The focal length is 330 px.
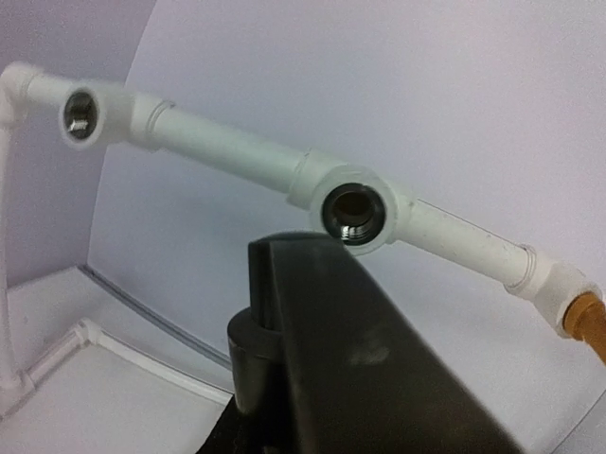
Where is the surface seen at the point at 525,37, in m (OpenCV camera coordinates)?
(0.373, -0.309, 0.375)

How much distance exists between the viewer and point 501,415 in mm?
480

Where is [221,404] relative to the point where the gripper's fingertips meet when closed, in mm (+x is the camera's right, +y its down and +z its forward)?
(-119, 226, 357)

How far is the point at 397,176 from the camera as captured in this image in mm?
471

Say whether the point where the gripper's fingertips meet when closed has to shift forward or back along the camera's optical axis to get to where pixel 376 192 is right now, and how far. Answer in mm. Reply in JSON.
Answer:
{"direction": "forward", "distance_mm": 51}

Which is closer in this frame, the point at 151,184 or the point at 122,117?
the point at 122,117

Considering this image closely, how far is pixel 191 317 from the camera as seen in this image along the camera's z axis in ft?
1.977

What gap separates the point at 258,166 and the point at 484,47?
467 mm

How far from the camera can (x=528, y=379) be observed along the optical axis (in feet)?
1.503

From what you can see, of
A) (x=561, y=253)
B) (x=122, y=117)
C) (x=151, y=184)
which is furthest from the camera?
(x=151, y=184)

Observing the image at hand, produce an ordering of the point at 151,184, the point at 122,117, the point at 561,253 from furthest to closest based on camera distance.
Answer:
the point at 151,184, the point at 561,253, the point at 122,117

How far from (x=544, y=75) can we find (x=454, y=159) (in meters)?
0.225

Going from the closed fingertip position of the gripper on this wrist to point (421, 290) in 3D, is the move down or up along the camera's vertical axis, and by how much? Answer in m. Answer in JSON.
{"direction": "down", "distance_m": 0.050}

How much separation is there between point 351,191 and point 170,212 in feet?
1.652

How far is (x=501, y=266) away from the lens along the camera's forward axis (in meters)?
0.166

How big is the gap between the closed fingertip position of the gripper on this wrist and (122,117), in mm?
160

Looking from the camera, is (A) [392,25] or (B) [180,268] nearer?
(A) [392,25]

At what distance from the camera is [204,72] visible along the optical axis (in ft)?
1.703

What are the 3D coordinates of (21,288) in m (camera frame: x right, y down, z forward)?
(-0.520, 0.115, 0.459)

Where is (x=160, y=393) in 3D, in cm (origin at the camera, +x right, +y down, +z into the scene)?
(-20.4, 25.1, 42.0)

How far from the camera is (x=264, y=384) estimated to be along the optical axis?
0.060 meters

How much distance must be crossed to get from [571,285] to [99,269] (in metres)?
0.801

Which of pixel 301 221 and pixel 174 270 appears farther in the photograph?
pixel 174 270

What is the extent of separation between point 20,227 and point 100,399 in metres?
0.351

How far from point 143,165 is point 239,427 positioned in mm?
610

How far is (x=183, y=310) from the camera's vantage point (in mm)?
606

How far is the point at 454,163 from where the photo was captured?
44.5 centimetres
